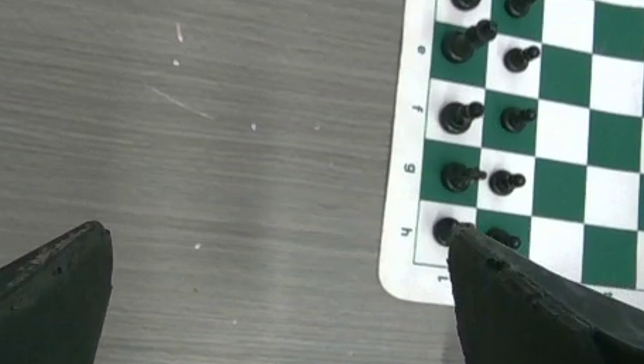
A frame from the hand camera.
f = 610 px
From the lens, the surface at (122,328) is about 0.317 meters away.
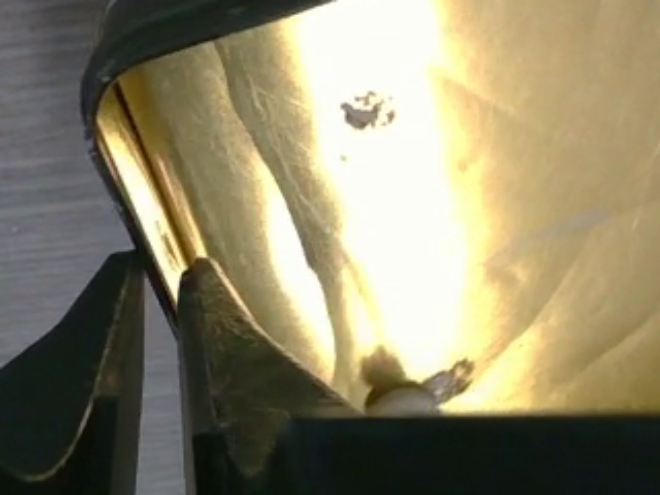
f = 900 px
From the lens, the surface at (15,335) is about 0.206 meters away.
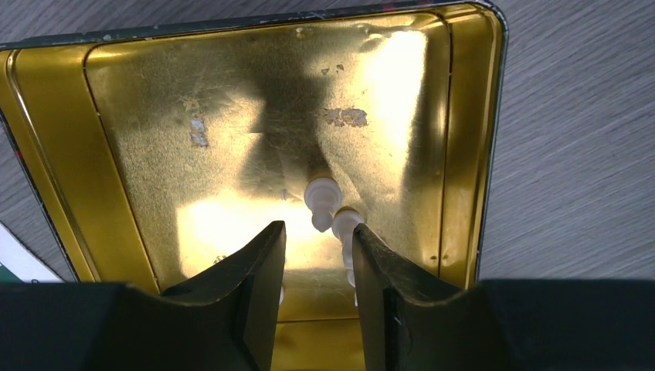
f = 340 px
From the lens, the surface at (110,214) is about 0.165 meters away.
